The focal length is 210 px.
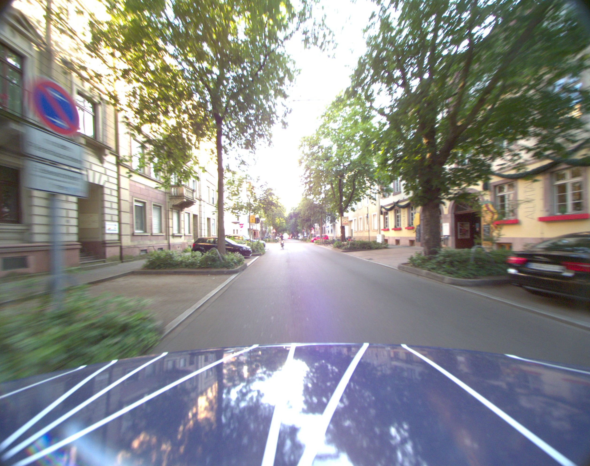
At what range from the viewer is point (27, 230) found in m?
7.07

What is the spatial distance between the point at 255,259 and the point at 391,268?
848 cm

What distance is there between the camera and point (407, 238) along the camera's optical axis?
1984 centimetres

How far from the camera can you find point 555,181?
360 inches

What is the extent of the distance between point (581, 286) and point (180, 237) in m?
19.3

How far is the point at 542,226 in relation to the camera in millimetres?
9434

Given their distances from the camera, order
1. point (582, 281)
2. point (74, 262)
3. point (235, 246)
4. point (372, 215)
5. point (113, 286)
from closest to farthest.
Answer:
1. point (582, 281)
2. point (113, 286)
3. point (74, 262)
4. point (235, 246)
5. point (372, 215)

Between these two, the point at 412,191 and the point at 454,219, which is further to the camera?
the point at 454,219

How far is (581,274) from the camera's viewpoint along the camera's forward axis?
3.62m

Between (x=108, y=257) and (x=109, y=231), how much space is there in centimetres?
122

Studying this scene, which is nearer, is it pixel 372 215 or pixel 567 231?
pixel 567 231

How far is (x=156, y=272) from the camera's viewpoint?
346 inches

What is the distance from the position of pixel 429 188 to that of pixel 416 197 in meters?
0.50

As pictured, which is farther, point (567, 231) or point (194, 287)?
point (567, 231)

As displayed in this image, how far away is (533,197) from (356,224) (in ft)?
81.8

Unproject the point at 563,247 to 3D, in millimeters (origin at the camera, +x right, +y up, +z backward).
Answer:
(5572, -312, -4469)

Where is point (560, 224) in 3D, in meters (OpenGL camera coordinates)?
(10.85, 0.33, -8.83)

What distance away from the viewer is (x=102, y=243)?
978 cm

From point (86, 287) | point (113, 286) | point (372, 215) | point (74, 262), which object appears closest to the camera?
point (86, 287)

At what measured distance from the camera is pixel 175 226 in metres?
16.6

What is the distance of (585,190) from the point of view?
318 inches

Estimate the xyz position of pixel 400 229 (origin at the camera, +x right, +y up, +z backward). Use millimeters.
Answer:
(10184, 362, -20765)

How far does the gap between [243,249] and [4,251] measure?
9.33m
